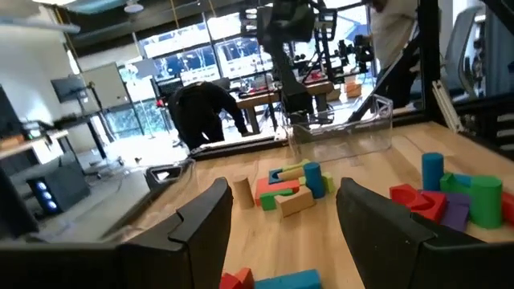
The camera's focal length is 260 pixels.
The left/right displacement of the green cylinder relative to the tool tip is 0.259 metres to the right.
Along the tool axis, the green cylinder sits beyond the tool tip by 0.177 metres.
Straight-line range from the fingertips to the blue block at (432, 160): 0.377 metres.
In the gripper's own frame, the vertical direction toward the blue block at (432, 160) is down.
